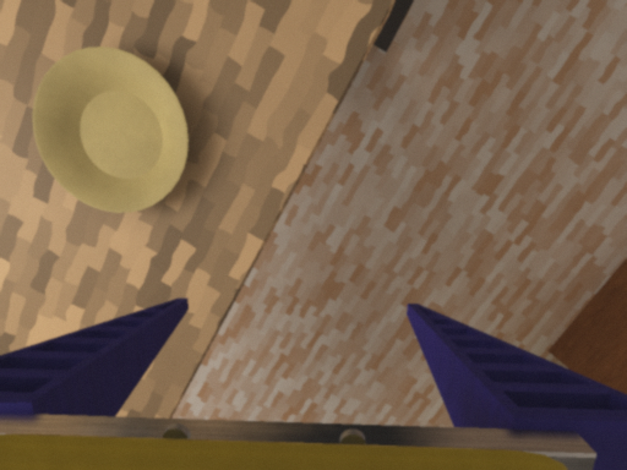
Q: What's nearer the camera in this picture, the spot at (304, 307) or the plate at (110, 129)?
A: The plate at (110, 129) sits closer.
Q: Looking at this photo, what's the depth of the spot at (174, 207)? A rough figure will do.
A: It's roughly 33cm from the lens.
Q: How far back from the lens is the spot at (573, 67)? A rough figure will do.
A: Estimated at 106cm.
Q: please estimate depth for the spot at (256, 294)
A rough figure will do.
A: It's about 130cm away.
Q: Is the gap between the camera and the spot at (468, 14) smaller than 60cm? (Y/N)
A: N
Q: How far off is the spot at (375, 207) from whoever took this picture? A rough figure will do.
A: About 120cm.
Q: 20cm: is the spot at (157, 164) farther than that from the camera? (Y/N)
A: Y
